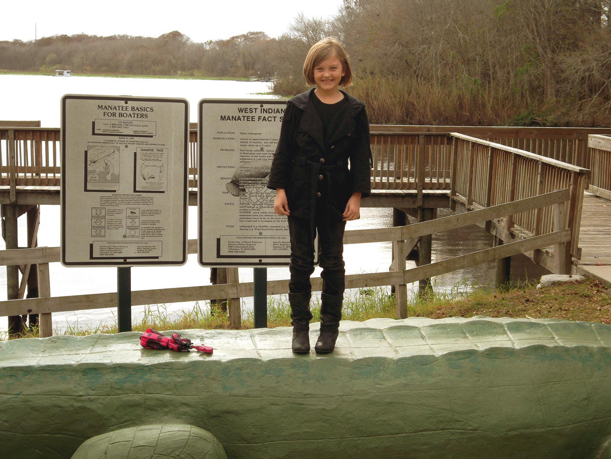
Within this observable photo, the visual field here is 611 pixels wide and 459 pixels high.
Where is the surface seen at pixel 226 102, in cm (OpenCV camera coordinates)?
(-54, -86, 426)

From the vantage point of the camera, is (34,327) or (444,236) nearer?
(34,327)

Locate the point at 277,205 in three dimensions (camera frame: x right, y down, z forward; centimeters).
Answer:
(-15, -13, 334)

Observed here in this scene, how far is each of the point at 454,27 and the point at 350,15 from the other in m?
11.8

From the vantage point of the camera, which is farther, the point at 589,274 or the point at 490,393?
the point at 589,274

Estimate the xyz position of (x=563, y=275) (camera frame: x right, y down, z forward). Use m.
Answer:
(3.00, 0.54, 7.31)

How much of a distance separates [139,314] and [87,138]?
23.9ft

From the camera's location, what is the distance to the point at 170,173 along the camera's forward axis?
14.1 feet

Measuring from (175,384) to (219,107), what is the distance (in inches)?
77.4

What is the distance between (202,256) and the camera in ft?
14.2

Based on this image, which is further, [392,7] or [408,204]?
[392,7]

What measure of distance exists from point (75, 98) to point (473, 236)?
15857mm

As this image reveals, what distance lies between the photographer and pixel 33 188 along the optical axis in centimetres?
1169

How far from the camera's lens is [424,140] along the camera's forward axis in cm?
1242

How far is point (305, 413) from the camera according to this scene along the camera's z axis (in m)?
3.12

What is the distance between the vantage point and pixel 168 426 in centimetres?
299

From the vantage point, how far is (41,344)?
3.44 m

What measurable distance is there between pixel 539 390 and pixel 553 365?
158mm

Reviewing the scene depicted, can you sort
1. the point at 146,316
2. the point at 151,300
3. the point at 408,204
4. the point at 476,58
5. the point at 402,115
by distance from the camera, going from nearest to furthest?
the point at 151,300, the point at 146,316, the point at 408,204, the point at 402,115, the point at 476,58

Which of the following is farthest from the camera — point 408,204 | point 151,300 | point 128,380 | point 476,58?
point 476,58

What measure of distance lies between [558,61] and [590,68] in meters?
1.83

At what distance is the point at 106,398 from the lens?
3083 millimetres

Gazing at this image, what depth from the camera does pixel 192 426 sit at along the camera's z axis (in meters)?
3.02
